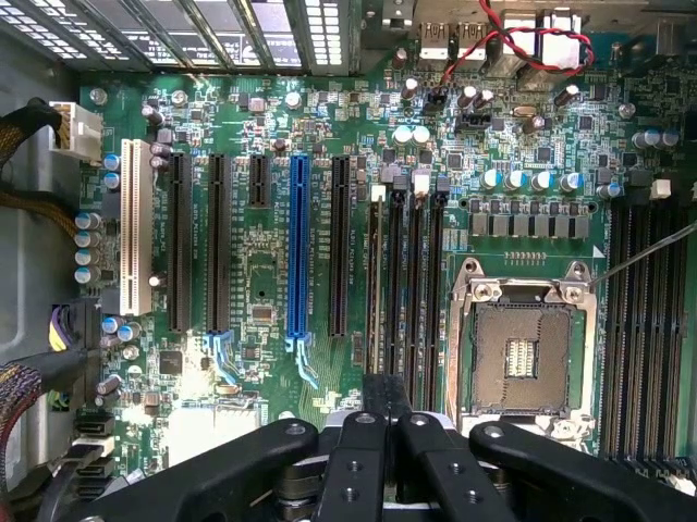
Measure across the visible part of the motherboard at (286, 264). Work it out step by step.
True span ≈ 26.8 cm
Edges: (83, 273), (612, 252)
Span in the image = sqrt((612 - 83)^2 + (273 - 252)^2) = 529 px
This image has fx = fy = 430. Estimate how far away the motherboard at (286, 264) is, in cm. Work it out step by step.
Depth = focal length * true span / span in the image = 430 * 26.8 / 529 = 21.8 cm
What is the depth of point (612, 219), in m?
0.216
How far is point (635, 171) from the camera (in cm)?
21.1
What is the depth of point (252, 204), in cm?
20.9
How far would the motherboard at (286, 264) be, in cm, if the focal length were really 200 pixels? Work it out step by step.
Depth = focal length * true span / span in the image = 200 * 26.8 / 529 = 10.1 cm
